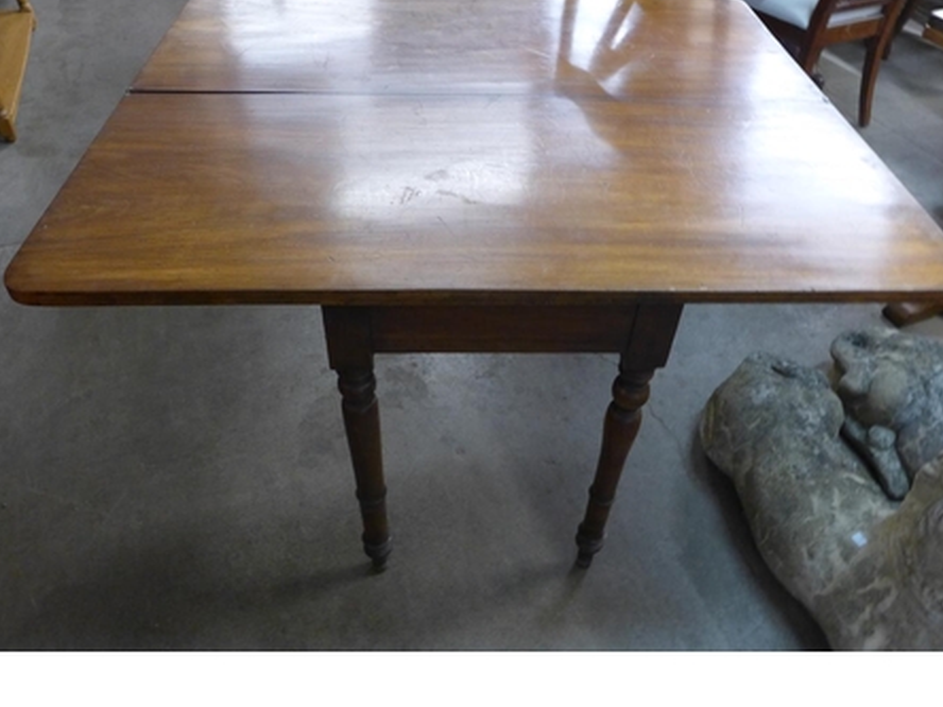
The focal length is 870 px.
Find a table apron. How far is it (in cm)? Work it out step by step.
Pixel: (502, 330)
Opposite edges: (328, 330), (676, 330)
Size in the image = 676 - 328 = 348 px
Physical size ≈ 37.1 cm
Depth = focal length · physical size / size in the image = 870 · 37.1 / 348 = 92.8 cm
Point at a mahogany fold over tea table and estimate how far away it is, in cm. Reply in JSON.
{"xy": [474, 183], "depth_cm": 93.1}
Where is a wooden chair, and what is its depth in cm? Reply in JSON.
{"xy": [827, 1], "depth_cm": 197.3}
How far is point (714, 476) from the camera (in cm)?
138.7
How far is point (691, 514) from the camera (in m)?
1.337
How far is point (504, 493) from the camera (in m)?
1.360
